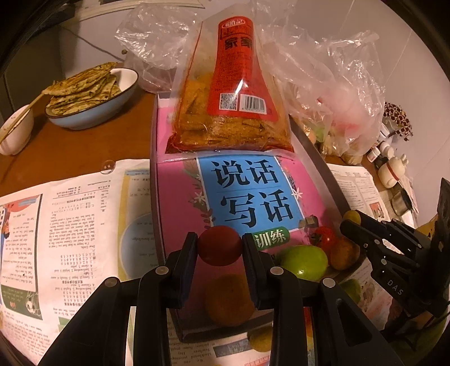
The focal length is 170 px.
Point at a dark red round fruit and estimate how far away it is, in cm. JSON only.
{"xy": [219, 245], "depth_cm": 10.5}
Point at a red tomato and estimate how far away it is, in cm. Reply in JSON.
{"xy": [324, 236], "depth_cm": 16.0}
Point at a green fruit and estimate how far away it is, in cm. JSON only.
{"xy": [306, 261], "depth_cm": 12.1}
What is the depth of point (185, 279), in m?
0.074
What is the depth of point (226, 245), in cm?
10.6
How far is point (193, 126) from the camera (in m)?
0.194
